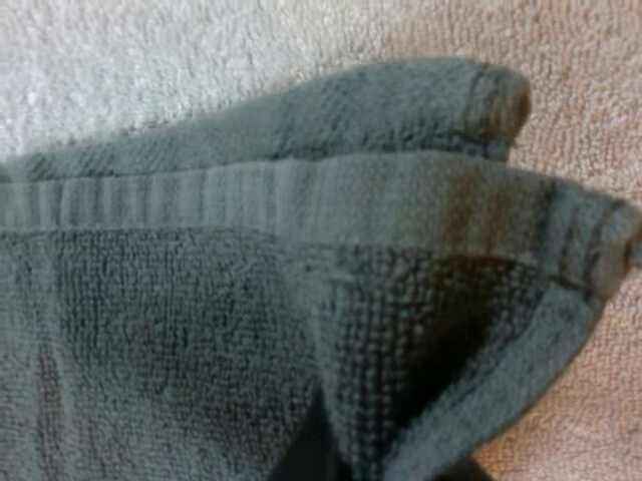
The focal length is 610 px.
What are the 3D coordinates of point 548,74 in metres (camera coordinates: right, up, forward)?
(0.067, 0.053, 0.186)

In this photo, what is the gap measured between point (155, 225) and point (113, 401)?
0.175 feet

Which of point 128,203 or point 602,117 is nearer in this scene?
point 128,203

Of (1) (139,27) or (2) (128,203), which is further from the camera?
(1) (139,27)

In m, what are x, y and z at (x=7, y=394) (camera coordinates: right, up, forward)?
(-0.093, -0.042, 0.179)

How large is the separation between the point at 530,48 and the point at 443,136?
0.08 meters

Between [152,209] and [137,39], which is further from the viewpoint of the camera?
[137,39]

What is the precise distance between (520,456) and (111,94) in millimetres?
174

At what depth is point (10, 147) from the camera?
7.44 inches

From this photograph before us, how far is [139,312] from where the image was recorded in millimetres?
163

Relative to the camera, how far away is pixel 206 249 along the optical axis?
15.4cm

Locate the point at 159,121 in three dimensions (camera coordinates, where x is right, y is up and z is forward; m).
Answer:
(-0.052, 0.040, 0.189)

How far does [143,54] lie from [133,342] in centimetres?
8.7

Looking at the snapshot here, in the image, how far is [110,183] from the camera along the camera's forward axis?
0.515 ft

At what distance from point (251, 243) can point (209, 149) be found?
2.5 centimetres

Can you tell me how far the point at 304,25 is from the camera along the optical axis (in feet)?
0.61

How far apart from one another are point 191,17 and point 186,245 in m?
0.08

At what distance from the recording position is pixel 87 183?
0.520 ft

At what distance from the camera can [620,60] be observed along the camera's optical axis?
187 millimetres

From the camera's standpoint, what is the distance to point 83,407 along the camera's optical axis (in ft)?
0.57

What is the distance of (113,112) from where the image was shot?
0.19 metres
